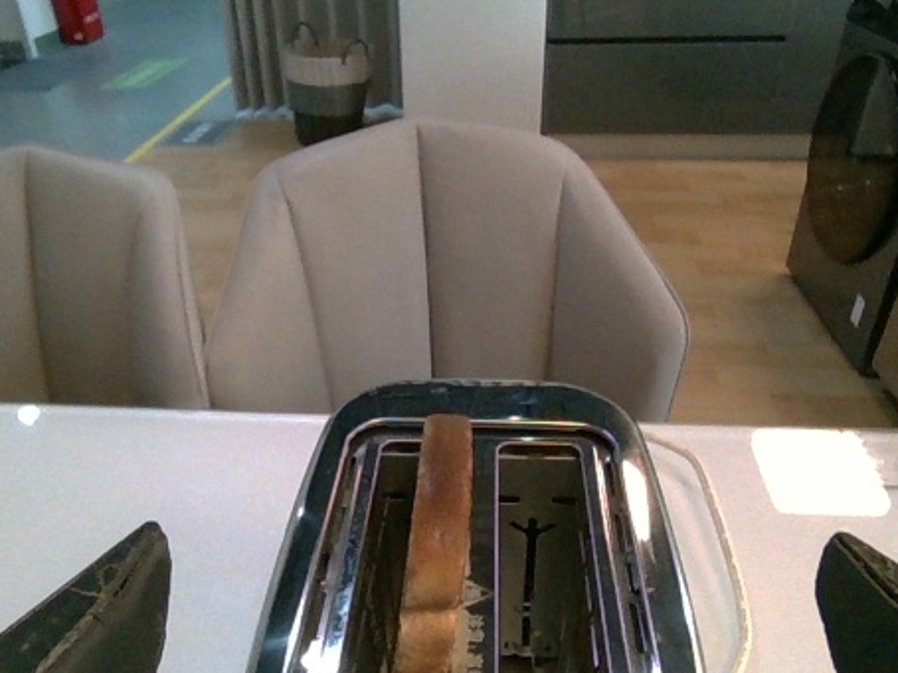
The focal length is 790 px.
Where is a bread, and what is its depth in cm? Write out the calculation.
Position in the image: (438, 557)
Opposite edges: (406, 568), (463, 575)
Size in the image = √((463 - 406)² + (575 - 568)²) = 57 px
Actual size ≈ 1.9 cm
Depth = focal length · actual size / size in the image = 790 · 1.9 / 57 = 26.3 cm
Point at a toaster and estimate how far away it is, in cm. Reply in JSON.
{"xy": [582, 578], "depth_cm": 31.9}
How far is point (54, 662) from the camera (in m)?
0.073
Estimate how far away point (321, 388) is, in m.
0.859
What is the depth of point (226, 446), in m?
0.685
